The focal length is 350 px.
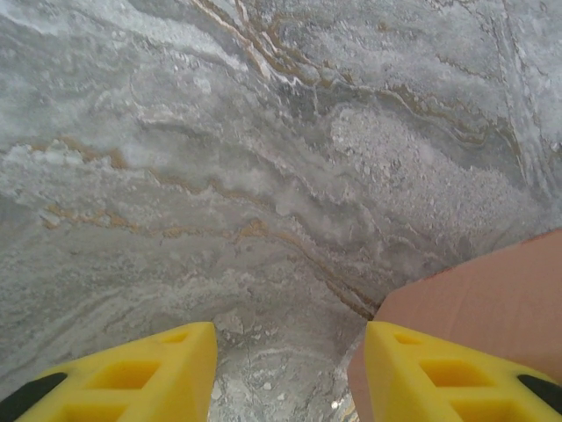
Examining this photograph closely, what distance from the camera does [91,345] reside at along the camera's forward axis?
96 mm

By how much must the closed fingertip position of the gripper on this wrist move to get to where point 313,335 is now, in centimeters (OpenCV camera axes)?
(0.9, 1.2, 3.8)

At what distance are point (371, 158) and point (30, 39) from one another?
0.446ft

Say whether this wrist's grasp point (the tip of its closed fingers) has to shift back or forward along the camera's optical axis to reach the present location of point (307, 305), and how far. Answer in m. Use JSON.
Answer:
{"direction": "forward", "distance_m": 0.040}

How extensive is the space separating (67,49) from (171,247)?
0.231 ft

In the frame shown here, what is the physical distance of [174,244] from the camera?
11.2 centimetres

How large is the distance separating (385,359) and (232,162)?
85 millimetres

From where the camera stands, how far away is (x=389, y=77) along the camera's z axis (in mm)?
184

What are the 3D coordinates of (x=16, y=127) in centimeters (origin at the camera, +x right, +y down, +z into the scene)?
(-7.6, -2.4, 9.7)

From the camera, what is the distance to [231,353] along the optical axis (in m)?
0.12

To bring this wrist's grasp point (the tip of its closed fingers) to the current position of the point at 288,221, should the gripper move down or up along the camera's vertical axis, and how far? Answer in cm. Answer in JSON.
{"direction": "up", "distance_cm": 3.1}

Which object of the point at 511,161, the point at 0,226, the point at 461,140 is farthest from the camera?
the point at 511,161

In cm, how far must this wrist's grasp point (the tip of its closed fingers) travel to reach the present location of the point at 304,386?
4.4

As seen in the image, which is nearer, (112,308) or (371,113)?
(112,308)

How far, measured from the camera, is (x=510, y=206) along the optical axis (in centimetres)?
22.0

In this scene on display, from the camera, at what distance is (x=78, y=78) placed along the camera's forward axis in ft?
0.35

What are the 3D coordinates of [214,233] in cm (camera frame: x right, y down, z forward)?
(-2.5, 0.8, 12.0)

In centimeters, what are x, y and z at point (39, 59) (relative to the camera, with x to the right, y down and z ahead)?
(-7.4, -4.6, 10.3)

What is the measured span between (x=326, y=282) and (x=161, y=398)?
0.09 m

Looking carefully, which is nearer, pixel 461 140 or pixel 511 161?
pixel 461 140

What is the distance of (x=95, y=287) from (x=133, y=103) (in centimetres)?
6.0

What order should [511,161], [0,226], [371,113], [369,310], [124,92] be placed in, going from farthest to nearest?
[511,161] → [371,113] → [369,310] → [124,92] → [0,226]

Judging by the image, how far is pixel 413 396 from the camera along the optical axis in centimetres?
5.9

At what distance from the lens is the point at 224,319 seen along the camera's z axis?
11.6 cm

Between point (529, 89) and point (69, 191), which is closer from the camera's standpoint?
point (69, 191)

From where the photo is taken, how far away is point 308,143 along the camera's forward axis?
0.485 feet

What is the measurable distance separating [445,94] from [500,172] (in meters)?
0.06
